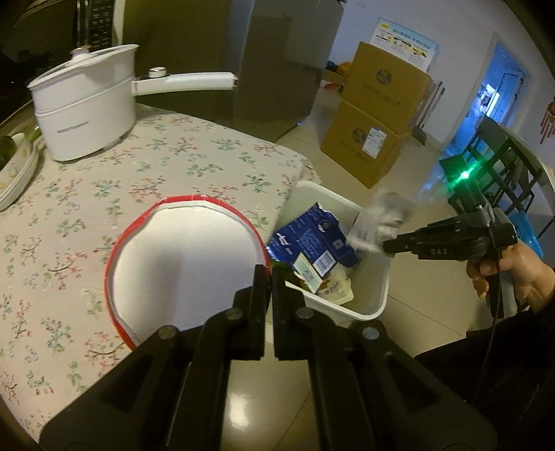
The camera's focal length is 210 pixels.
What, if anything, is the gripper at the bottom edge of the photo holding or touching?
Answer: It appears to be holding a white, red-rimmed object.
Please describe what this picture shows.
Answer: A gripper with dark jaws is positioned beside a table covered with a floral cloth, with a white bin containing packaging on the floor, stacked cardboard boxes behind it, and a person at the right holding a black handheld device with a green light.
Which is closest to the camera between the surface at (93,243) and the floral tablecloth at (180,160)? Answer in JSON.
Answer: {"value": "surface at (93,243)"}
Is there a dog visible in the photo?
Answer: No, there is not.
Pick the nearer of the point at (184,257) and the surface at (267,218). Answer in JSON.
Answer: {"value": "point at (184,257)"}
